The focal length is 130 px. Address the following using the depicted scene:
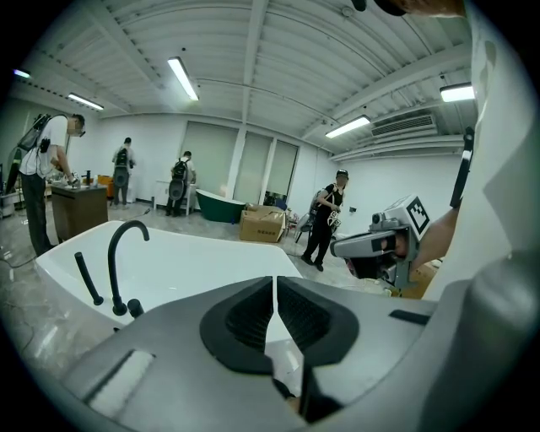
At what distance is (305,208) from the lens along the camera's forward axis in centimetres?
414.3

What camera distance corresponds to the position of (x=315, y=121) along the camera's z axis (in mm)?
2599

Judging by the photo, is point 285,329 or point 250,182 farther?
point 250,182

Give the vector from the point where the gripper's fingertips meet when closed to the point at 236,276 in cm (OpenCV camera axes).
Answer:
(-18.3, 25.7, 48.3)

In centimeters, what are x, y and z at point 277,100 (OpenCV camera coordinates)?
(12.0, -245.1, 219.0)

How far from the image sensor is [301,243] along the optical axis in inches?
114.35

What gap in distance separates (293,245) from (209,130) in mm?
3904

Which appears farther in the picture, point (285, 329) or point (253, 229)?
point (253, 229)

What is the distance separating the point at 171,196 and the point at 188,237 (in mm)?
2399

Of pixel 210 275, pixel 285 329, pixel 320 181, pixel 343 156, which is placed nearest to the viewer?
pixel 285 329

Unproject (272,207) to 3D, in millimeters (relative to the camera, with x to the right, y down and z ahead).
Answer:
(31, -153, 2809)

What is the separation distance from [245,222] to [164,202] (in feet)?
7.760

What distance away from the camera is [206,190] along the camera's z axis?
11.411 feet

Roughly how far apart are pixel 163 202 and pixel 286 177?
361.7cm

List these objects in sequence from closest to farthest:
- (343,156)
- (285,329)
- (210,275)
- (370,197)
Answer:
(285,329) → (210,275) → (370,197) → (343,156)

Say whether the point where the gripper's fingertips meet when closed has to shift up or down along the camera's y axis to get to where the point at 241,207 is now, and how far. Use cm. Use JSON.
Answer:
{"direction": "up", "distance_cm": 24.8}

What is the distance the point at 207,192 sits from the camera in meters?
3.082

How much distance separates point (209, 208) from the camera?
2814 mm

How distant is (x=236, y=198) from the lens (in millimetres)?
3785

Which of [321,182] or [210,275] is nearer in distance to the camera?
[210,275]

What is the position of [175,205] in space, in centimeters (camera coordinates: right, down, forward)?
(-229.0, -22.6, 263.2)

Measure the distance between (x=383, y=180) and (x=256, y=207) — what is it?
10.424ft

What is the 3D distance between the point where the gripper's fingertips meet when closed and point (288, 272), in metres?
0.689

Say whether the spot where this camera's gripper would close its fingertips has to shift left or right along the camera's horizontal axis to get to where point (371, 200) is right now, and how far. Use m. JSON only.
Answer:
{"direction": "right", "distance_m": 2.505}

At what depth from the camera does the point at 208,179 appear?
3.437m

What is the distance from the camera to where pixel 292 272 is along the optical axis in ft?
2.404

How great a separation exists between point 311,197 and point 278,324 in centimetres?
406.2
